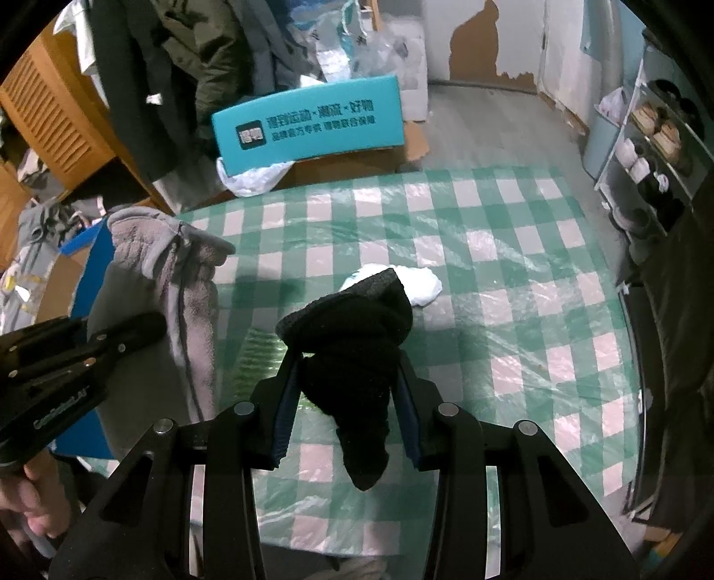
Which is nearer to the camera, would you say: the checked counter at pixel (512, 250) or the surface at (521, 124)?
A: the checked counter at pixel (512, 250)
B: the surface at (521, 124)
A: the checked counter at pixel (512, 250)

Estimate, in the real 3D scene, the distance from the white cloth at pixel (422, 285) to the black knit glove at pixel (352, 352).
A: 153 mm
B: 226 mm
A: 153 mm

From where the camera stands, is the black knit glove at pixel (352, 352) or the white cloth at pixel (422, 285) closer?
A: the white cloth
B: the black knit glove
B: the black knit glove

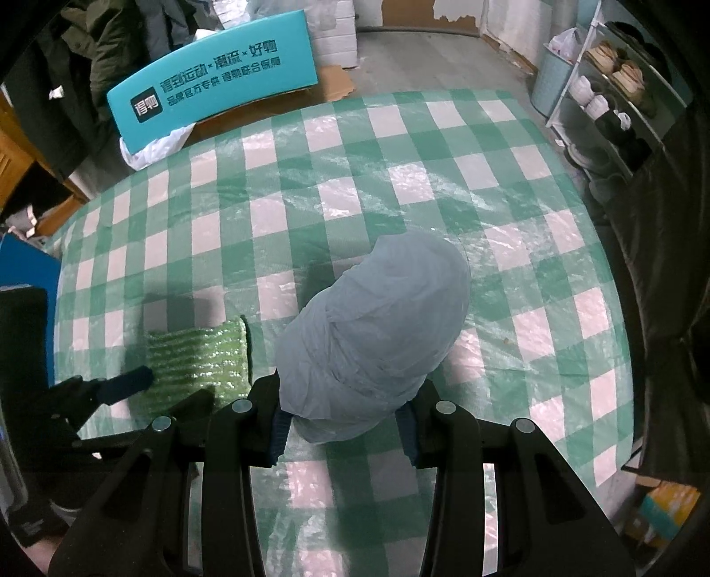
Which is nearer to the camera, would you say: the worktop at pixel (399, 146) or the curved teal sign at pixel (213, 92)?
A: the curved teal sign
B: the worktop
B: the worktop

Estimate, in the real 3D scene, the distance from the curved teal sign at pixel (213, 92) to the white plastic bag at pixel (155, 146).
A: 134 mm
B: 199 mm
A: 134 mm

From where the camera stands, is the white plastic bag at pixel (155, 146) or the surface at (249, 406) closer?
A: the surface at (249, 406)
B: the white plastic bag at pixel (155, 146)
A: the surface at (249, 406)

